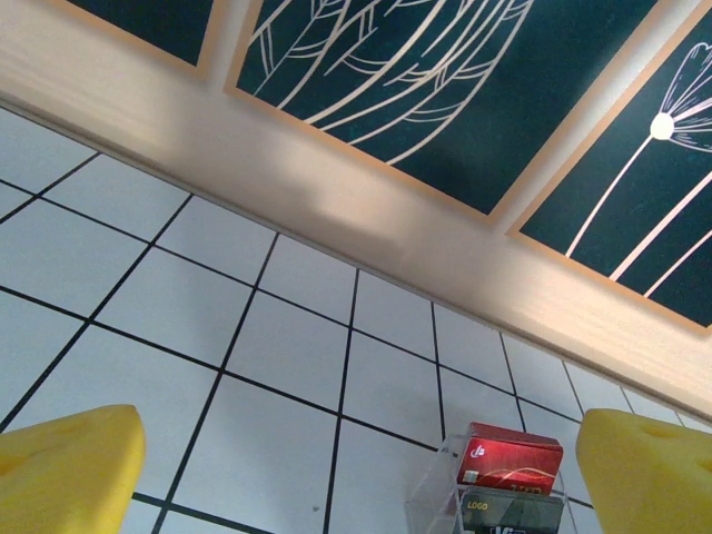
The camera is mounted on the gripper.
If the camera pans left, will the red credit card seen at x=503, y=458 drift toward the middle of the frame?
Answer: No.
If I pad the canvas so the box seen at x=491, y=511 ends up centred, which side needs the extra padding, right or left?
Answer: Right.
